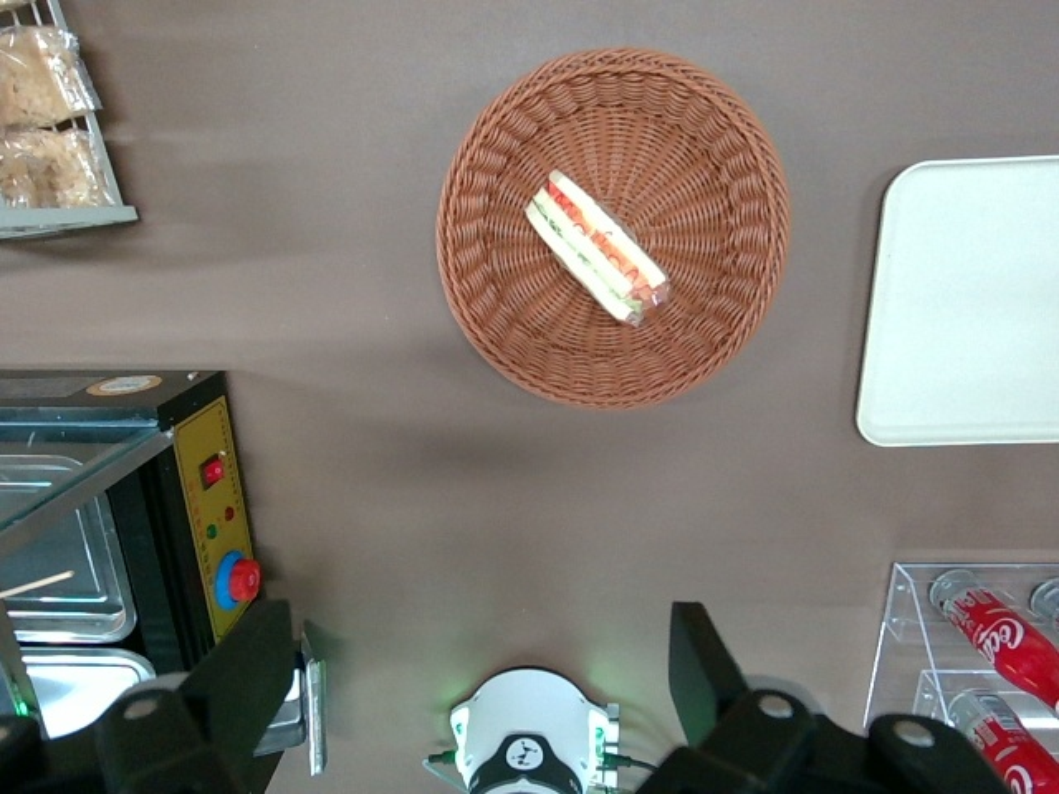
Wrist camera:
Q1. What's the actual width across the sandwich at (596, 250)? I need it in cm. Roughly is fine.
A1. 5

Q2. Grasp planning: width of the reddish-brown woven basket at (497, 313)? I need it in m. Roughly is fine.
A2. 0.29

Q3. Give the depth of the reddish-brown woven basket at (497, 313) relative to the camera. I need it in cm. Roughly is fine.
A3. 59

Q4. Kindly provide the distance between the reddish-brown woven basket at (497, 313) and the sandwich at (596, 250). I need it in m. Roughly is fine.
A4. 0.13

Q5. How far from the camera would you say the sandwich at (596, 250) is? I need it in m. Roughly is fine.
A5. 0.50

